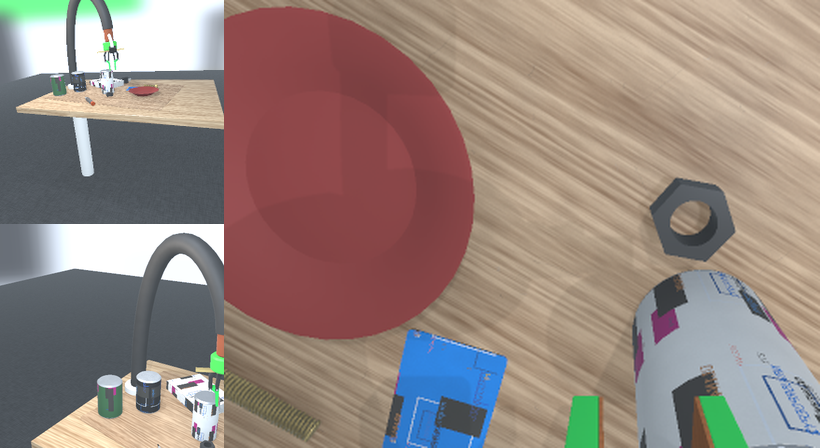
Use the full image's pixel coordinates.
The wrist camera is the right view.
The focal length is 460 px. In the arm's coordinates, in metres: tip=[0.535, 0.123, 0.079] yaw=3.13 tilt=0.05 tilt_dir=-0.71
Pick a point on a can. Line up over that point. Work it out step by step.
Can: at (763, 391)
Spot straight below the gripper: (631, 244)
Error right in the image ~ 0.034 m
Error up in the image ~ -0.011 m
Image right, in the arm's axes = (cos(yaw), sin(yaw)) = (cos(3.13), sin(3.13)) = (-1.000, 0.012)
Image up, in the arm's axes = (-sin(yaw), cos(yaw)) = (-0.012, -1.000)
Move = error right * image right + error up * image up = 0.034 * (-1.000, 0.012) + (-0.011) * (-0.012, -1.000) = (-0.034, 0.011) m
New position = tip + move = (0.535, 0.123) + (-0.034, 0.011) = (0.501, 0.134) m
Distance to move = sqrt((-0.034)**2 + 0.011**2) = 0.036 m
Lined up before moving (within 0.02 m)? 0.036 >= 0.02, so no
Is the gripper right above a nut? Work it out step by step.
Nut: at (698, 240)
Spot straight below the gripper: (631, 244)
Error right in the image ~ 0.029 m
Error up in the image ~ 0.005 m
Image right, in the arm's axes = (cos(yaw), sin(yaw)) = (cos(3.13), sin(3.13)) = (-1.000, 0.012)
Image up, in the arm's axes = (-sin(yaw), cos(yaw)) = (-0.012, -1.000)
Move = error right * image right + error up * image up = 0.029 * (-1.000, 0.012) + 0.005 * (-0.012, -1.000) = (-0.029, -0.005) m
New position = tip + move = (0.535, 0.123) + (-0.029, -0.005) = (0.506, 0.118) m
Distance to move = sqrt((-0.029)**2 + (-0.005)**2) = 0.029 m
Lined up (within 0.02 m)? 0.029 >= 0.02, so no
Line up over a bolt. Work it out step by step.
Bolt: at (246, 393)
Spot straight below the gripper: (631, 244)
Error right in the image ~ -0.200 m
Error up in the image ~ -0.079 m
Image right, in the arm's axes = (cos(yaw), sin(yaw)) = (cos(3.13), sin(3.13)) = (-1.000, 0.012)
Image up, in the arm's axes = (-sin(yaw), cos(yaw)) = (-0.012, -1.000)
Move = error right * image right + error up * image up = -0.200 * (-1.000, 0.012) + (-0.079) * (-0.012, -1.000) = (0.201, 0.077) m
New position = tip + move = (0.535, 0.123) + (0.201, 0.077) = (0.736, 0.200) m
Distance to move = sqrt(0.201**2 + 0.077**2) = 0.215 m
Lined up before moving (within 0.02 m)? 0.215 >= 0.02, so no
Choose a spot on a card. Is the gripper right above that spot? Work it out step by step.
Card: at (442, 406)
Spot straight below the gripper: (631, 244)
Error right in the image ~ -0.101 m
Error up in the image ~ -0.092 m
Image right, in the arm's axes = (cos(yaw), sin(yaw)) = (cos(3.13), sin(3.13)) = (-1.000, 0.012)
Image up, in the arm's axes = (-sin(yaw), cos(yaw)) = (-0.012, -1.000)
Move = error right * image right + error up * image up = -0.101 * (-1.000, 0.012) + (-0.092) * (-0.012, -1.000) = (0.102, 0.091) m
New position = tip + move = (0.535, 0.123) + (0.102, 0.091) = (0.637, 0.214) m
Distance to move = sqrt(0.102**2 + 0.091**2) = 0.137 m
Lined up (within 0.02 m)? 0.137 >= 0.02, so no
